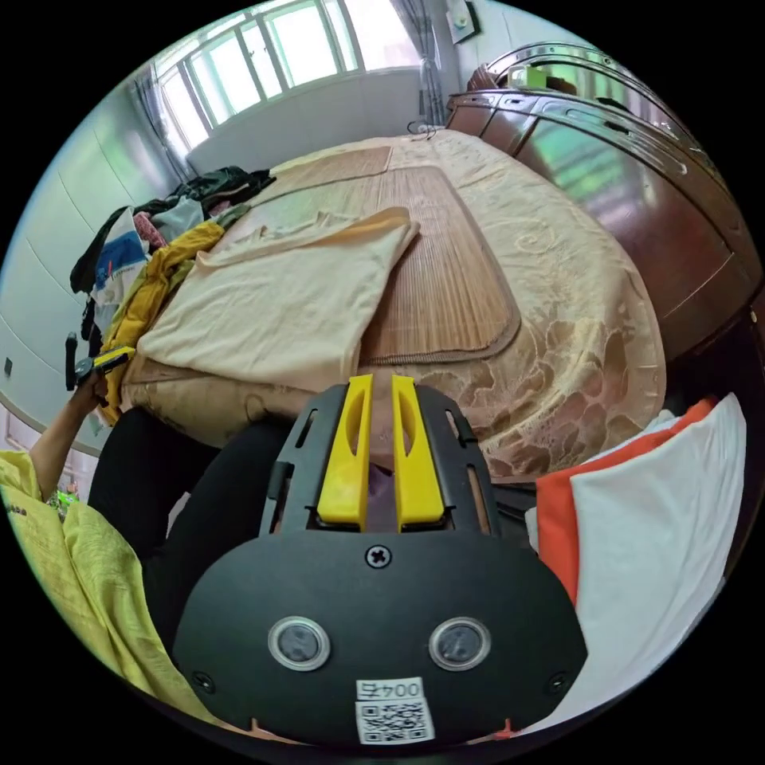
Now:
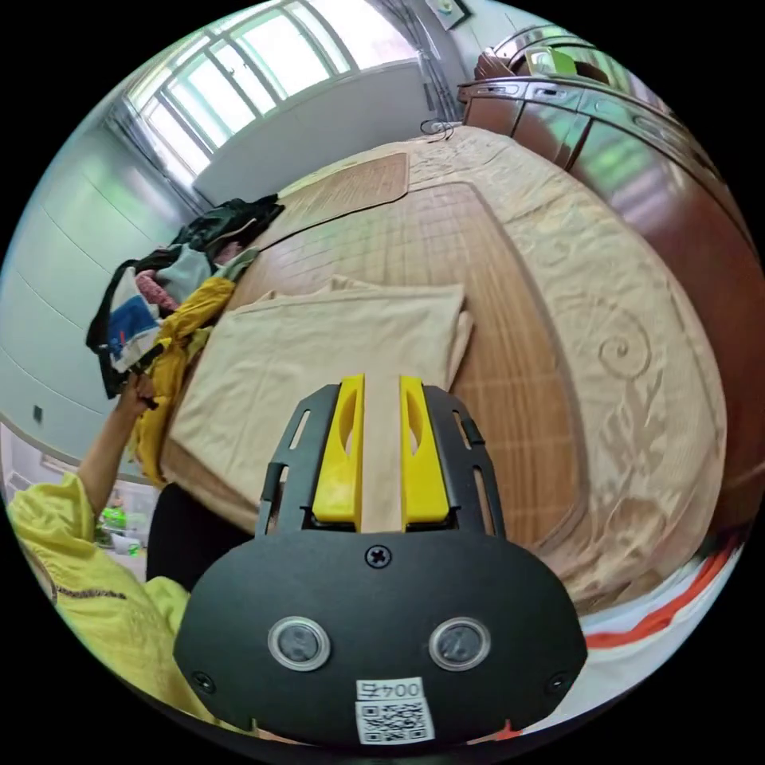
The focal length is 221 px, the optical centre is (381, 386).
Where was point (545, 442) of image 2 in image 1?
[475, 288]
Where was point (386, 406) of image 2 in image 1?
[352, 269]
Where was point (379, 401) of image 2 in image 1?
[347, 267]
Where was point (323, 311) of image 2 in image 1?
[307, 234]
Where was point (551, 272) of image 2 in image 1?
[484, 214]
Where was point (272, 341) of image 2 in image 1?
[259, 255]
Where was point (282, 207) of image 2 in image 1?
[273, 179]
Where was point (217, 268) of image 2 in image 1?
[210, 216]
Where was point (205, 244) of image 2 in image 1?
[201, 197]
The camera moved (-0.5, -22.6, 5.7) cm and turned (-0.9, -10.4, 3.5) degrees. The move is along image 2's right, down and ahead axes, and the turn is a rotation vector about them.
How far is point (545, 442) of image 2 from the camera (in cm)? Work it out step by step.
Same point in image 1: (475, 288)
Lens distortion: too large to triangulate
Depth ≈ 21.0 cm
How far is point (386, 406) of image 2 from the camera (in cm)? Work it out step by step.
Same point in image 1: (352, 269)
Lens distortion: too large to triangulate
Depth ≈ 28.6 cm
